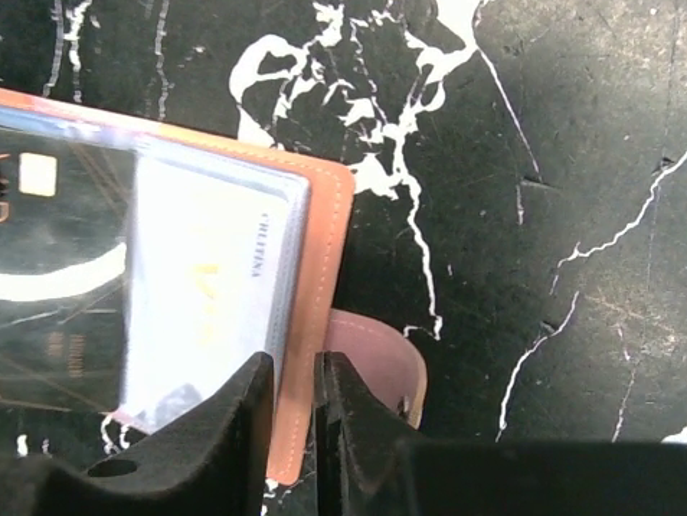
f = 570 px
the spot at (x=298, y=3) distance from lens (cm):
14.2
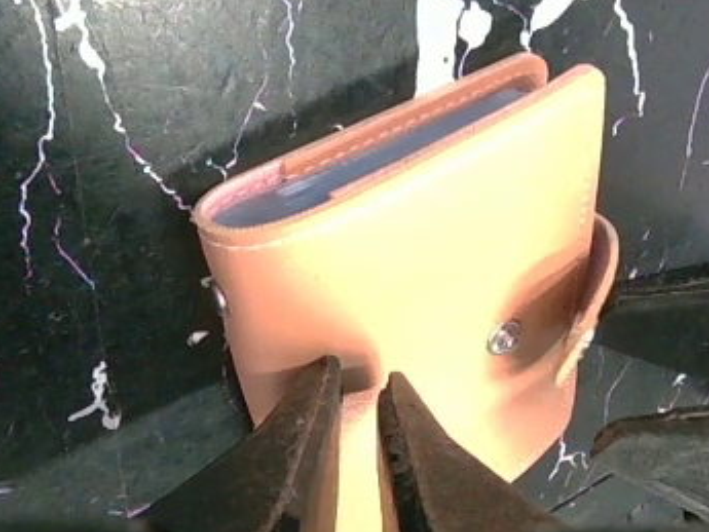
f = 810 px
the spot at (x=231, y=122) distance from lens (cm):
12.4
